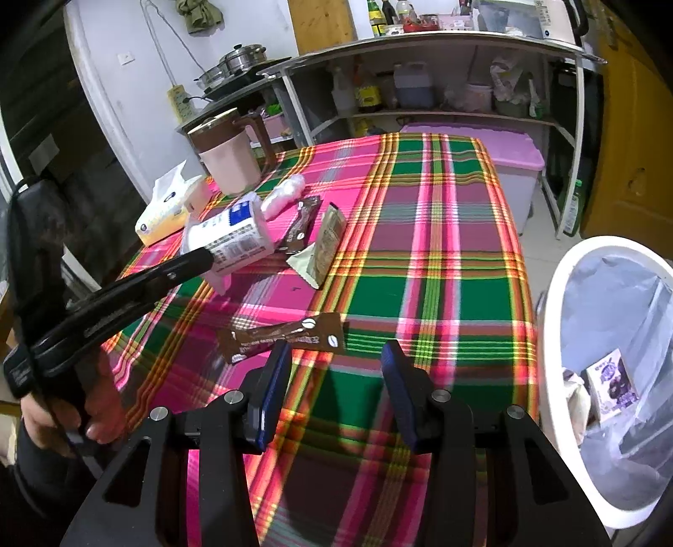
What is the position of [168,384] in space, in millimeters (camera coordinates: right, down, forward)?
(-144, 88, 178)

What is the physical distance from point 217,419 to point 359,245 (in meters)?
0.182

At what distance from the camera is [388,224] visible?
23.0cm

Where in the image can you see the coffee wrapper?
[282, 336]

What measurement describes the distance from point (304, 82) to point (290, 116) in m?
0.189

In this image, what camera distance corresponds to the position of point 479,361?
0.422 ft

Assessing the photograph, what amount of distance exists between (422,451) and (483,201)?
23.2cm

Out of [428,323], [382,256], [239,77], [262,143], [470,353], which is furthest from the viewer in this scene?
[239,77]

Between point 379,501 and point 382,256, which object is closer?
point 379,501

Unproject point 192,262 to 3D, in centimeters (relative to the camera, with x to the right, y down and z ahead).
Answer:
(-10.1, -1.5, 16.4)

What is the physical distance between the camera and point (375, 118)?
1.051 metres

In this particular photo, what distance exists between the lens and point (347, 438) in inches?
4.86

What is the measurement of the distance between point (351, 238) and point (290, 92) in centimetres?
87.4

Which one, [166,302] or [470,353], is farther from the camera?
[166,302]

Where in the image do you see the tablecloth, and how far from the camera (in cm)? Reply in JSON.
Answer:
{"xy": [437, 235], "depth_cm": 20.3}

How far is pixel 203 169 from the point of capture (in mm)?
1258

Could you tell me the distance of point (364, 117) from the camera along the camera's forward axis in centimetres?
106.9

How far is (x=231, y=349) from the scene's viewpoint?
0.565 ft

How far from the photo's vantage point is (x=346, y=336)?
0.550 feet
